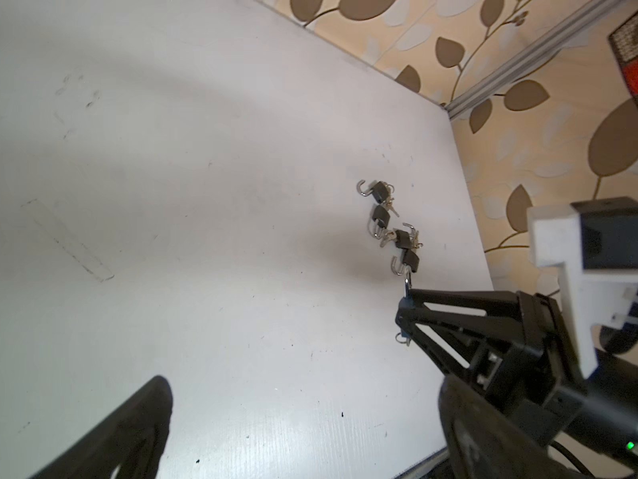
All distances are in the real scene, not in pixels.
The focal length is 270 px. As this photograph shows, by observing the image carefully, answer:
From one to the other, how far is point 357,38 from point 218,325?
1.991ft

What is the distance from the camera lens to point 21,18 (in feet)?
0.832

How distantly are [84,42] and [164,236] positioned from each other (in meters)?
0.221

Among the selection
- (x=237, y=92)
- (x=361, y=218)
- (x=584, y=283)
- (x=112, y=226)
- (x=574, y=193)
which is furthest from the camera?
(x=574, y=193)

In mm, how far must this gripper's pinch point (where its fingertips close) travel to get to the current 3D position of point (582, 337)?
167

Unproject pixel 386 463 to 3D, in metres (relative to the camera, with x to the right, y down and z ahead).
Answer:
(0.089, 0.281, 0.362)

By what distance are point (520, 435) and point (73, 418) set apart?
297 mm

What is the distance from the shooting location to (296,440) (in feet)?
0.993

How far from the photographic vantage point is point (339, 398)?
349 millimetres

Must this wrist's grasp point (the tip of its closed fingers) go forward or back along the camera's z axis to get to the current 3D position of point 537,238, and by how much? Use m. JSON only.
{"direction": "forward", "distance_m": 0.067}

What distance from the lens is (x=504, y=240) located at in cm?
71.6

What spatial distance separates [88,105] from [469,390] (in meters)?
0.384

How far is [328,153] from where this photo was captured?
458 millimetres

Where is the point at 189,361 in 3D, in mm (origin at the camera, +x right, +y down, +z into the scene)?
(-131, 114, 262)

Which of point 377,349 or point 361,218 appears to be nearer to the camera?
point 377,349

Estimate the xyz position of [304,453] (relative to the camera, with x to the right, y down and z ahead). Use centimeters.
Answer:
(-1.7, 22.8, 30.4)

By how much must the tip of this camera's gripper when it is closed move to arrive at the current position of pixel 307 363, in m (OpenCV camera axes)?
(-0.010, 0.095, 0.240)

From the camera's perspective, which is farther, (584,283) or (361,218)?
(361,218)

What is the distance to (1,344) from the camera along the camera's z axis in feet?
0.633

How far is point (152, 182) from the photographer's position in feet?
0.934

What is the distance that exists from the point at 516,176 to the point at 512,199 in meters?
0.056

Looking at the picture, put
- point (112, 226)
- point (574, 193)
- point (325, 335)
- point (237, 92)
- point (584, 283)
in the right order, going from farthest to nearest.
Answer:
point (574, 193) > point (237, 92) > point (325, 335) > point (112, 226) > point (584, 283)

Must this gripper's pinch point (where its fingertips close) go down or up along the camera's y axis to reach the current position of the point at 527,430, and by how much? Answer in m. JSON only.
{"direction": "down", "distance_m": 0.053}

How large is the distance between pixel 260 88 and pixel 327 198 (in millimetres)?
190

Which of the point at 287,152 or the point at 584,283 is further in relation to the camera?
the point at 287,152

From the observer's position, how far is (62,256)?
22.6 cm

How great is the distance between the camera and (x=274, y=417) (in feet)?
0.967
